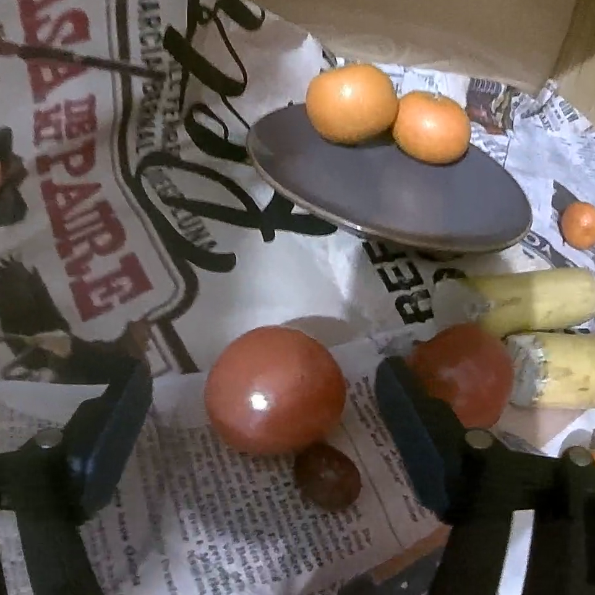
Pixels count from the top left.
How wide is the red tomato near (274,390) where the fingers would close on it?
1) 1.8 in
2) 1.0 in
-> 1
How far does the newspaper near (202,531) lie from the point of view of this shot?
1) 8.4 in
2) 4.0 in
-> 2
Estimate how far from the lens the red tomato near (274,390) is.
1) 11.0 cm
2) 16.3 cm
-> 1
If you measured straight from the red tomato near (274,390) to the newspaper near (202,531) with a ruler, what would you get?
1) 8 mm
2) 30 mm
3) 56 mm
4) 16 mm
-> 3
